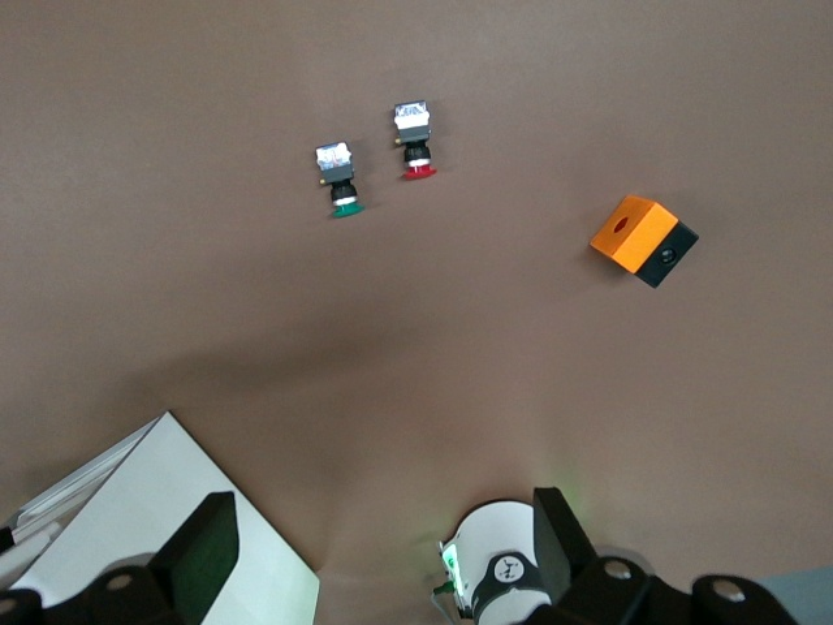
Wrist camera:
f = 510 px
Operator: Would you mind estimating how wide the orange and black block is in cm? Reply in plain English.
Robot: Looks like 9.1 cm.
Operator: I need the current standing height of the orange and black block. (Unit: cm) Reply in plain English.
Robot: Its top is 7.8 cm up.
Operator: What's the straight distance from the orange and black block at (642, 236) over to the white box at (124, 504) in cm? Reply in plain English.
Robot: That's roughly 61.7 cm.
